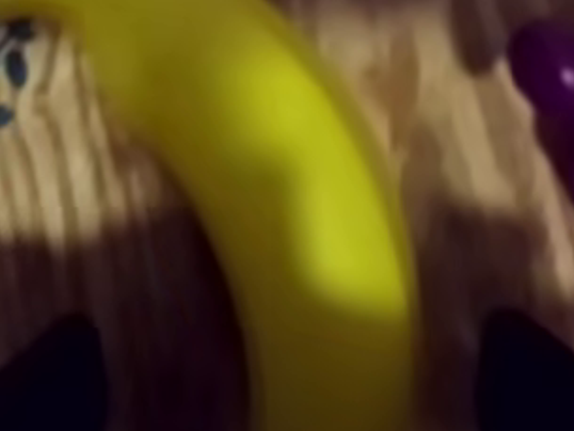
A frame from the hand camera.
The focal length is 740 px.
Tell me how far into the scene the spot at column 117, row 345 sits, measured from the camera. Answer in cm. About 14.2 cm.
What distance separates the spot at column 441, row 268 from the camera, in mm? About 149 mm.
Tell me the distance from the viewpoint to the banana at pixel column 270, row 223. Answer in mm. About 112 mm.
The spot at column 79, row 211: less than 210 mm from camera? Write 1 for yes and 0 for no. 1
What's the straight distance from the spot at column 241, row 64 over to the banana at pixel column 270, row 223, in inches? About 1.0 in.
